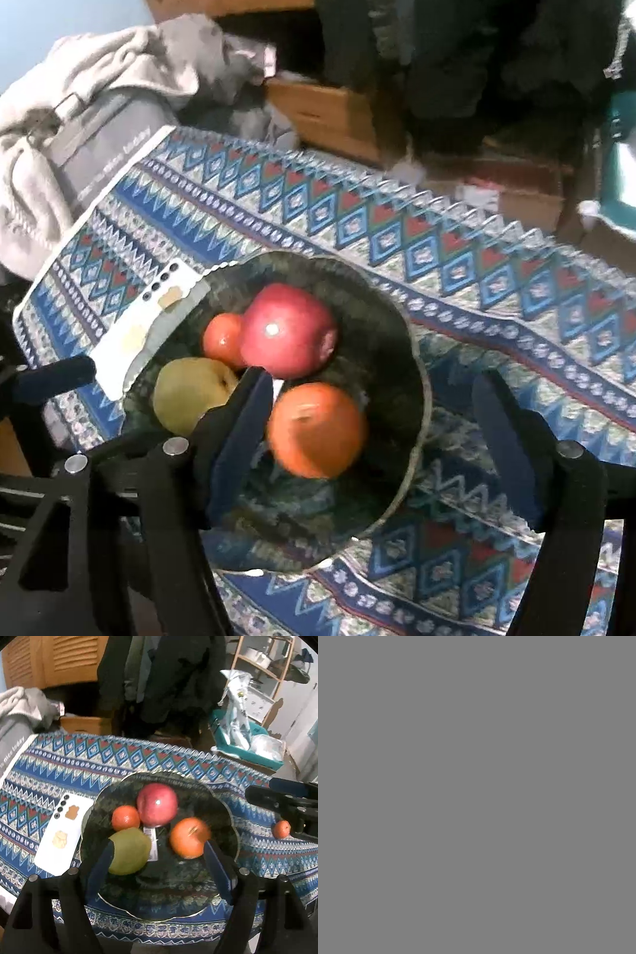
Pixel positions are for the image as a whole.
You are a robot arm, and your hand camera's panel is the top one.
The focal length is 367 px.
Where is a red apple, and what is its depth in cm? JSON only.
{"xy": [287, 330], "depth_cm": 23.7}
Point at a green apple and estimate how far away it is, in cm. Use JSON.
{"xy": [191, 392], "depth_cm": 22.9}
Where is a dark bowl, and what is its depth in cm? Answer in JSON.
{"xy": [387, 327], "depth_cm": 24.8}
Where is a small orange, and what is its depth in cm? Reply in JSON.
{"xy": [222, 340], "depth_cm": 26.9}
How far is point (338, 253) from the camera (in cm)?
33.4
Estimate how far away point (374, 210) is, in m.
0.339
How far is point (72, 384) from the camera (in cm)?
15.1
